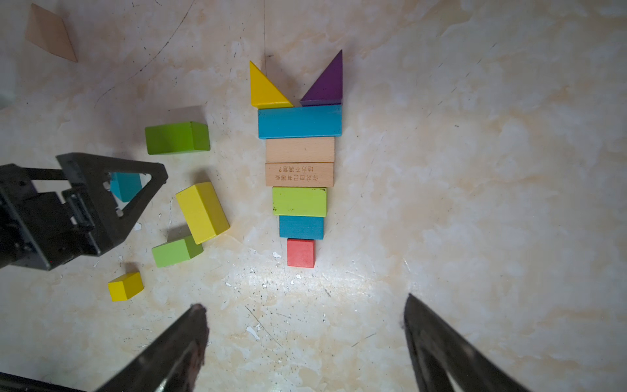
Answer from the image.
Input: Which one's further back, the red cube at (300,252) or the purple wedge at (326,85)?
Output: The red cube.
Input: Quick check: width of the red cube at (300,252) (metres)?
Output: 0.032 metres.
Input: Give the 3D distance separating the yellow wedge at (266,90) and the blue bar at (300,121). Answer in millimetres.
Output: 44 millimetres.
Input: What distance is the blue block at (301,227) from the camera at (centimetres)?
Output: 24.3 centimetres.
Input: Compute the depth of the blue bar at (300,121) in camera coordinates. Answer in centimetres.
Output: 22.9 centimetres.
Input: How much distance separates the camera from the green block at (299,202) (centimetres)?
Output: 23.9 centimetres.
